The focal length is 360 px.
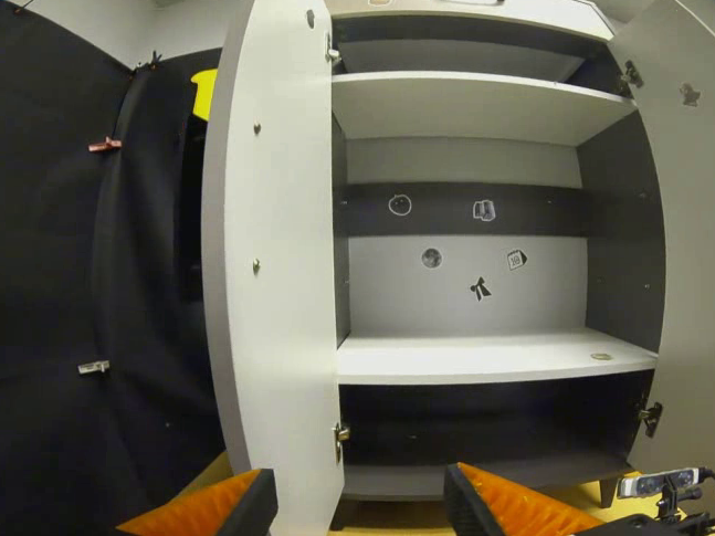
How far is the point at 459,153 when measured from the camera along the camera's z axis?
26.08 inches

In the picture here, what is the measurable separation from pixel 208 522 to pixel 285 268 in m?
0.196

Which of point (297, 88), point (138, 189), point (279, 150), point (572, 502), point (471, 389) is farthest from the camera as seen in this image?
point (138, 189)

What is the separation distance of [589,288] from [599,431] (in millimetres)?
320

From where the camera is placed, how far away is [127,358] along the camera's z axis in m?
0.808

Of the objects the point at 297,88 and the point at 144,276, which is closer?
the point at 297,88

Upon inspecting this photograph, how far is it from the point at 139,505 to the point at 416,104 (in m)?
1.352

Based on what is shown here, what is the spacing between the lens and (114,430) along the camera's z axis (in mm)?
721

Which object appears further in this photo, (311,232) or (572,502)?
(572,502)

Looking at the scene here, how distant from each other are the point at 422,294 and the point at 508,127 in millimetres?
409

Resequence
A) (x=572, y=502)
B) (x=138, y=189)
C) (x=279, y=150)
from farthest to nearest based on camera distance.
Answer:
(x=138, y=189), (x=572, y=502), (x=279, y=150)

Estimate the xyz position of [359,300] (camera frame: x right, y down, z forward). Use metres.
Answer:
(0.004, 0.071, 0.688)

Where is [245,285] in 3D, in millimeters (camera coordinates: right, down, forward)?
(-62, 10, 188)

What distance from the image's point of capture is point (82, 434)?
1.976 feet

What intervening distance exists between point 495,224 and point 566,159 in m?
0.247

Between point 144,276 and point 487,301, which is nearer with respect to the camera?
point 487,301

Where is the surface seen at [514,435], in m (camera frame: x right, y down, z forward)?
(0.276, 0.324, 0.505)

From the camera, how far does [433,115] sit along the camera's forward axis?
557 mm

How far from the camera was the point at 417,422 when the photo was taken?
0.598 m

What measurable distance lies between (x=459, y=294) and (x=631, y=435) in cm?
43.9

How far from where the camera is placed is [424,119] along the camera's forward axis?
0.579 metres

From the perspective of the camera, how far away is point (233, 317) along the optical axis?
0.561 ft

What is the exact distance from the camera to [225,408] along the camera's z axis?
164 mm
